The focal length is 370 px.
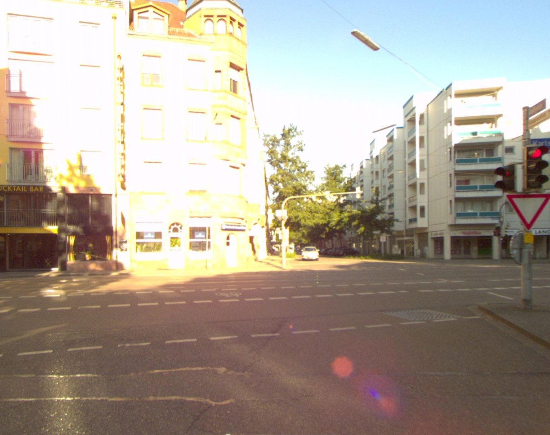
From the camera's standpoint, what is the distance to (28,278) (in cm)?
1807

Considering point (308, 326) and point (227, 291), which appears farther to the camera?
point (227, 291)

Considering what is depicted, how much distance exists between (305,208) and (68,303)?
50501 mm

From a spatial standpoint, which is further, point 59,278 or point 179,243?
point 179,243

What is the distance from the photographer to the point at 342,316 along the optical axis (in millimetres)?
8404

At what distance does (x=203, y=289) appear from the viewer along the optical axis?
12870 millimetres

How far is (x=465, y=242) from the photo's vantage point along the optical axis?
4762 centimetres

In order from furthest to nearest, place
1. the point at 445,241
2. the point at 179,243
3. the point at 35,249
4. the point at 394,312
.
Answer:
the point at 445,241
the point at 35,249
the point at 179,243
the point at 394,312

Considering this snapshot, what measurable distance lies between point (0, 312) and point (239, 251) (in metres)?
19.4

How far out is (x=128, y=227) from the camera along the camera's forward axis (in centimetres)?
2270

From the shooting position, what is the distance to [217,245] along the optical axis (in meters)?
25.4

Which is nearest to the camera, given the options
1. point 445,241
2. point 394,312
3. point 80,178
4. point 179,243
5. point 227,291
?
point 394,312

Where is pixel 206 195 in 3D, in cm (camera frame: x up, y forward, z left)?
(148, 2494, 483)

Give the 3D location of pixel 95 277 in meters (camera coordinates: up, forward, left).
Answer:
(-3.25, 18.87, 10.02)

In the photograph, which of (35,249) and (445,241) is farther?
(445,241)

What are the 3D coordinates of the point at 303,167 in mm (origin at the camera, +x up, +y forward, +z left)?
(7576, 59434, -3800)

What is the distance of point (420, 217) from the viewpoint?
47.9 metres

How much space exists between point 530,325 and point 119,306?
8717 millimetres

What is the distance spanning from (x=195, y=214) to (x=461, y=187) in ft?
98.4

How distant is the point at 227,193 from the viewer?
84.0ft

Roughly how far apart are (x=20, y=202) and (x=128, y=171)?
273 inches

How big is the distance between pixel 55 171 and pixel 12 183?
257 centimetres

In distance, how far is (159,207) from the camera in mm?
23610
